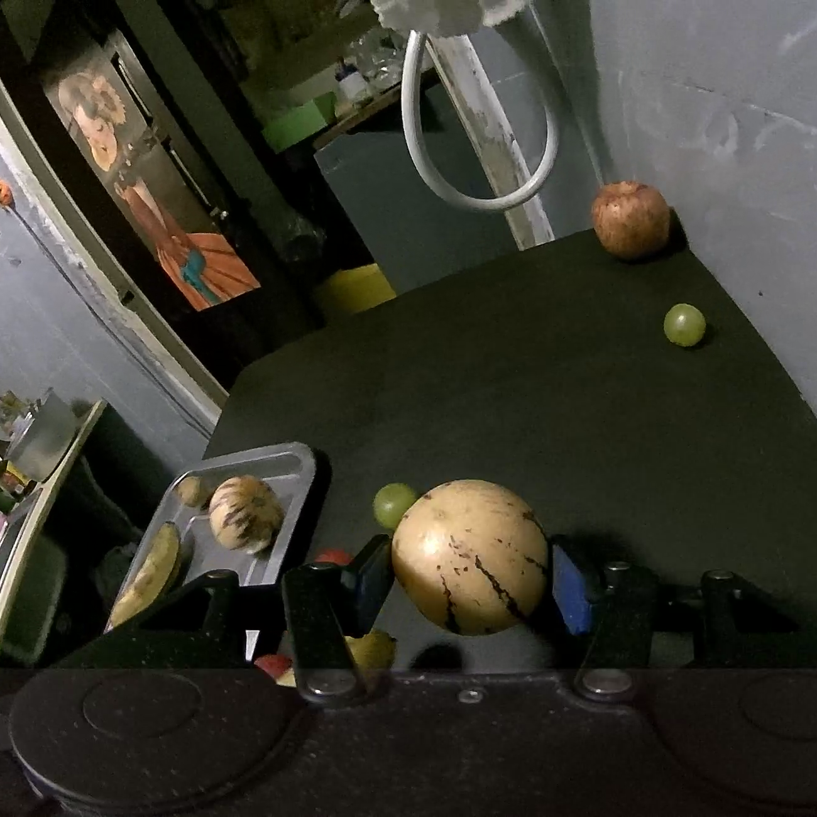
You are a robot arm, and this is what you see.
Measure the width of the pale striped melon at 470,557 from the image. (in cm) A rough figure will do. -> 4 cm
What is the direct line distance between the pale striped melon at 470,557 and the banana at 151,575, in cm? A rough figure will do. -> 31 cm
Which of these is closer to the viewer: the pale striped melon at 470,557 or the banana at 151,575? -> The pale striped melon
